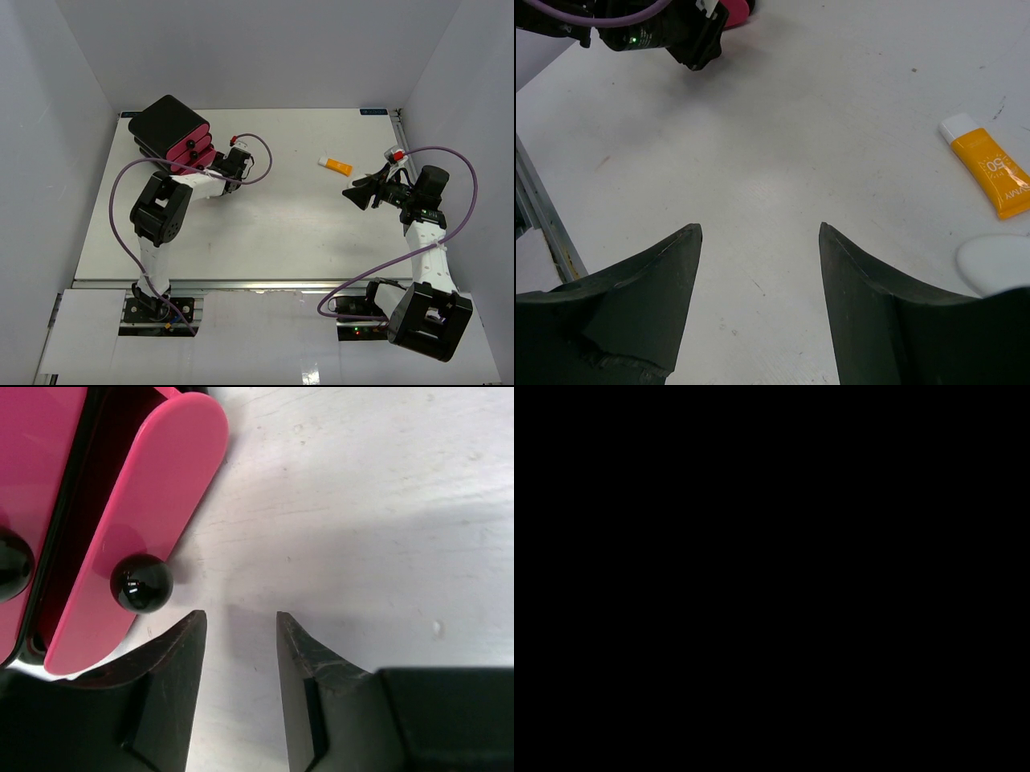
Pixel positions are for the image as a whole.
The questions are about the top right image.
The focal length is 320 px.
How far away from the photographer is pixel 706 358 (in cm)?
31.9

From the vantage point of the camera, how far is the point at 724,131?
0.450m

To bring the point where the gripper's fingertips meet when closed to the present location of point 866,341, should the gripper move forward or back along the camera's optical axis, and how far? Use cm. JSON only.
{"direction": "back", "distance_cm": 7.1}

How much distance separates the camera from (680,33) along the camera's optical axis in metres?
0.399

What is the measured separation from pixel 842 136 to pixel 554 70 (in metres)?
0.687

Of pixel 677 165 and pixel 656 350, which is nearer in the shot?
pixel 656 350

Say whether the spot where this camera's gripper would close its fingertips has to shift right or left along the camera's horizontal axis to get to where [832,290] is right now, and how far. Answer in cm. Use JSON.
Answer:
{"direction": "right", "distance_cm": 2.9}

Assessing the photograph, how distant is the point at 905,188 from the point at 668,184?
12.09 inches

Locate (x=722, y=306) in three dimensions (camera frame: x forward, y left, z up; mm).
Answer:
(338, 55, -118)

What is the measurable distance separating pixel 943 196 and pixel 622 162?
447mm

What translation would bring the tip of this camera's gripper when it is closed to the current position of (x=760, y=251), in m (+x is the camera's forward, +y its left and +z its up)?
(0.202, 0.008, -0.044)

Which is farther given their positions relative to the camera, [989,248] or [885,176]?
[885,176]

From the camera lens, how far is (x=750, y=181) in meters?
0.398

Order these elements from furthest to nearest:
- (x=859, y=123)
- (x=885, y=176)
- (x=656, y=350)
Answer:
1. (x=859, y=123)
2. (x=885, y=176)
3. (x=656, y=350)

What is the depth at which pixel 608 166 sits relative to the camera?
0.498 meters

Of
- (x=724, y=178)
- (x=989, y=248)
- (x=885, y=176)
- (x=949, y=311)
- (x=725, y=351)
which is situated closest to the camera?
(x=949, y=311)

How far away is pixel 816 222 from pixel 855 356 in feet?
0.852

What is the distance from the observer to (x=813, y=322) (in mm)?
303

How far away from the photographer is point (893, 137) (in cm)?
36.2

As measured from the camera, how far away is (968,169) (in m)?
0.319

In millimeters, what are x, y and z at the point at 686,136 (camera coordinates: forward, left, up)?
(472, 131, 92)

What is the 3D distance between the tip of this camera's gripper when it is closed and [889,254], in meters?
0.203

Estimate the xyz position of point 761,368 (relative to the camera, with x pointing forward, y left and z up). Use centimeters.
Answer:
(29.9, 1.1, -16.3)

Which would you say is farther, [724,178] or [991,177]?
[724,178]

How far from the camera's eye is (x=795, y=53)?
47.5cm

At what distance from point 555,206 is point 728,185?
303mm

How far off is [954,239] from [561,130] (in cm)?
66.0
